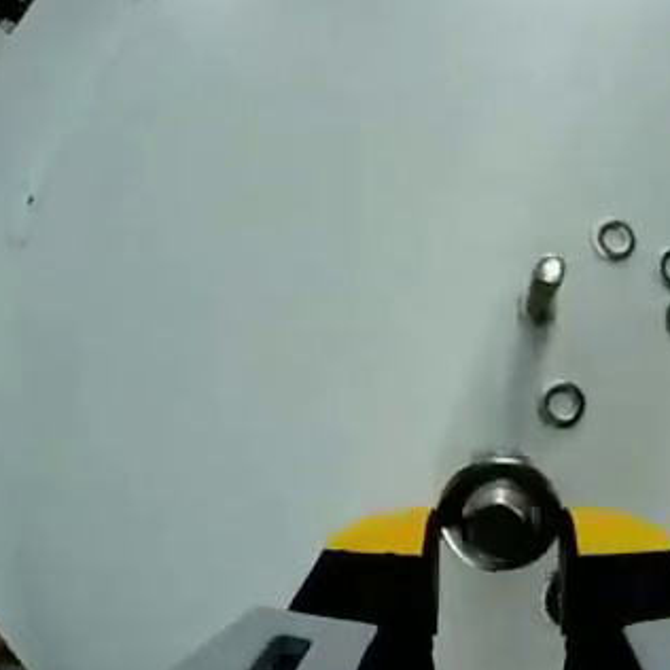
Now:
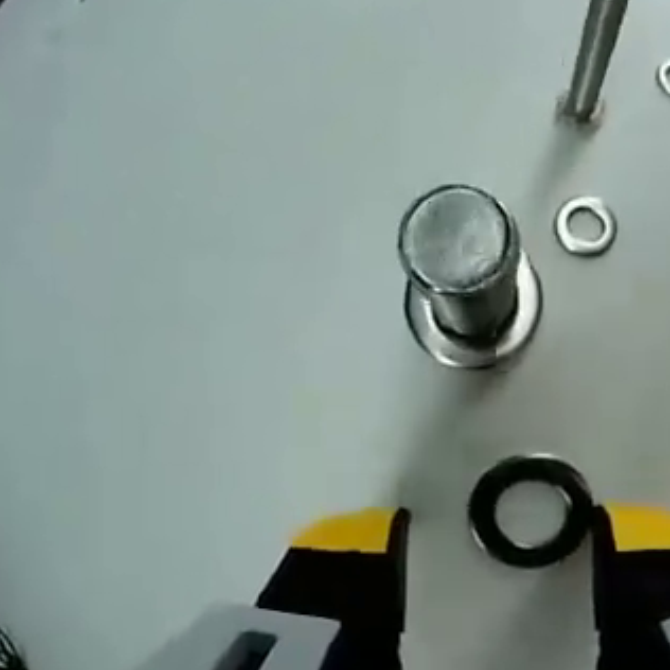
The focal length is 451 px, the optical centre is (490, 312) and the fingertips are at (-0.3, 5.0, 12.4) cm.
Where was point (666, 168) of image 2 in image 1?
[615, 329]
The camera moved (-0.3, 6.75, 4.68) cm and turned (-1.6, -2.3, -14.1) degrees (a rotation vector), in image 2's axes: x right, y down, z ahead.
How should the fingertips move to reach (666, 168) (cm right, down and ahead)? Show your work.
Match in image 1: (615, 329)
Lens distortion: too large to triangulate
Depth by eye ≈ 14.4 cm
Right of the camera ≈ 6.2 cm
Down from the camera ≈ -5.0 cm
Offset = (right, down, depth) - fingertips = (6.2, -5.0, 14.4) - (-0.3, 5.0, 12.4) = (6.5, -10.0, 2.0) cm
Between the fingers? no
